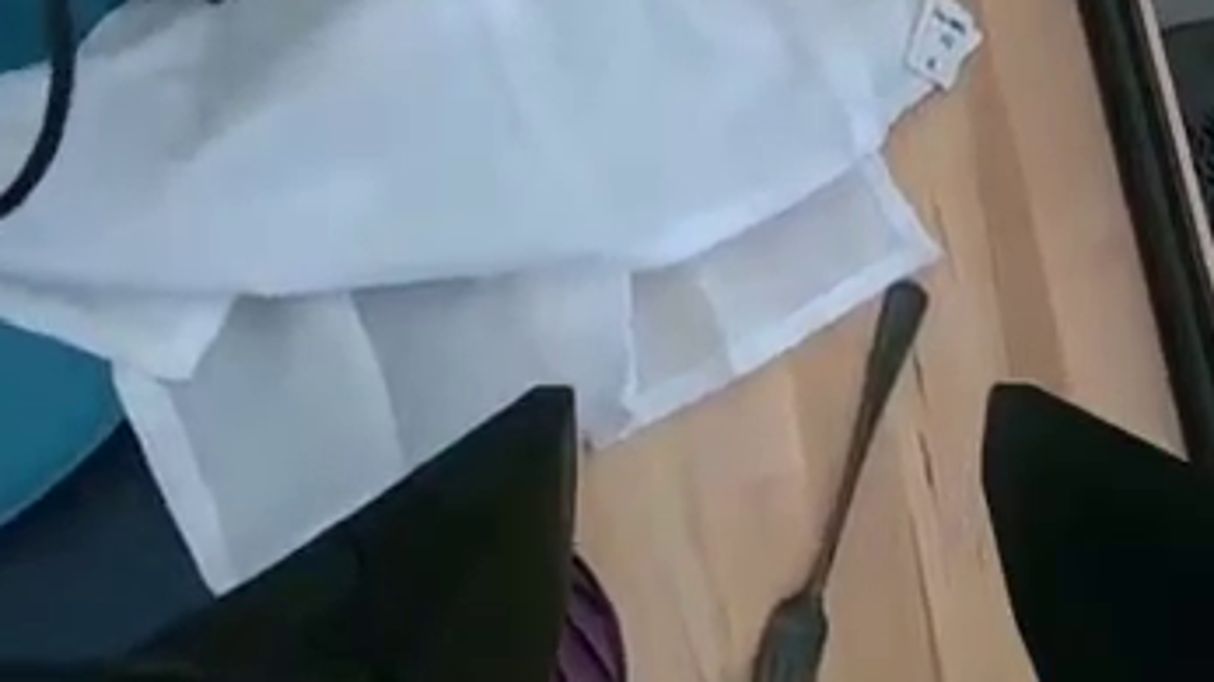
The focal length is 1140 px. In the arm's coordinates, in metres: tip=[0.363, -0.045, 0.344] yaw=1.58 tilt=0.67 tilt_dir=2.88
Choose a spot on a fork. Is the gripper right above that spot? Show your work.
Fork: pixel (823, 547)
Where the gripper would land: (505, 519)
Gap right in the picture ≈ 0.131 m
Gap up in the picture ≈ -0.009 m
Picture right, in the arm's axes = (cos(yaw), sin(yaw)) = (cos(1.58), sin(1.58)) = (-0.009, 1.000)
Picture up, in the arm's axes = (-sin(yaw), cos(yaw)) = (-1.000, -0.009)
Move = gap right · picture right + gap up · picture up = 0.131 · (-0.009, 1.000) + (-0.009) · (-1.000, -0.009) = (0.008, 0.131) m
Goal = tip + move = (0.363, -0.045) + (0.008, 0.131) = (0.371, 0.086) m
Distance to move = √(0.008² + 0.131²) = 0.131 m
Lined up (within 0.02 m)? 0.131 ≥ 0.02, so no
